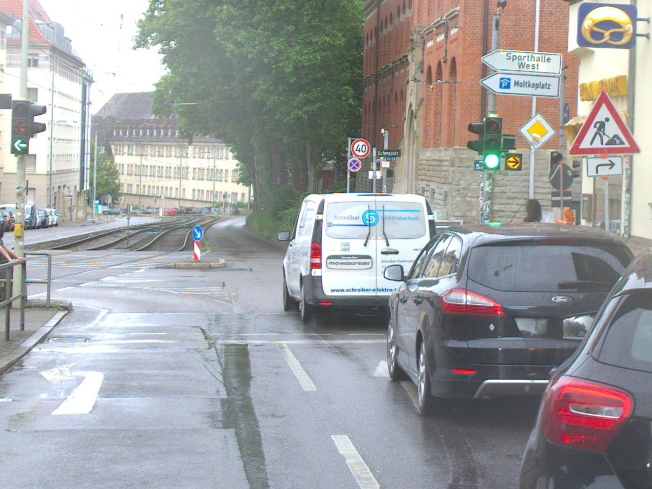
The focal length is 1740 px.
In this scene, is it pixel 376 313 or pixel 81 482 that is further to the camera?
pixel 376 313

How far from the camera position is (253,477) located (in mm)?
10290

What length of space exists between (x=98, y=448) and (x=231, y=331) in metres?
11.9

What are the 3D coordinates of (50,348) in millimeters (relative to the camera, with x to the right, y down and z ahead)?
(-3182, 1191, 20109)

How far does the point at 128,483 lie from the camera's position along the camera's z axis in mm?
9967

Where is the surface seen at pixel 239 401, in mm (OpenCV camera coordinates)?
(-719, 1295, 14432)

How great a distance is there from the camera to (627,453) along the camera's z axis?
559cm

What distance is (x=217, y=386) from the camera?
51.1 feet

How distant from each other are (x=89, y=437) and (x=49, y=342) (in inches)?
342

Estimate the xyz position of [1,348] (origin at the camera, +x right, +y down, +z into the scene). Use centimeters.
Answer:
(-366, 116, 1963)

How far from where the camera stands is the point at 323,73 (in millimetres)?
75858

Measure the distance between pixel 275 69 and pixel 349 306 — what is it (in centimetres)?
5400

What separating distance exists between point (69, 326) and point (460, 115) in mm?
34385

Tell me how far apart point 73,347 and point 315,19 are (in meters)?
59.1

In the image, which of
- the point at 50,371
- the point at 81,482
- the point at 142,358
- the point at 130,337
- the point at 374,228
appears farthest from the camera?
the point at 374,228

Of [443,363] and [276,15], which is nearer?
[443,363]

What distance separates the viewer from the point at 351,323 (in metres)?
23.5

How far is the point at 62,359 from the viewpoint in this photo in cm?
1880

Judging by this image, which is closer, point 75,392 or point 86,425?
point 86,425

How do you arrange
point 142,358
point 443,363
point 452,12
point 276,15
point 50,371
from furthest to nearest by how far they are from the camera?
point 276,15, point 452,12, point 142,358, point 50,371, point 443,363

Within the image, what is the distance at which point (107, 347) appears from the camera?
20.1m

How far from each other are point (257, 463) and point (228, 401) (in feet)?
11.7

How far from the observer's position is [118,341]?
2121 centimetres
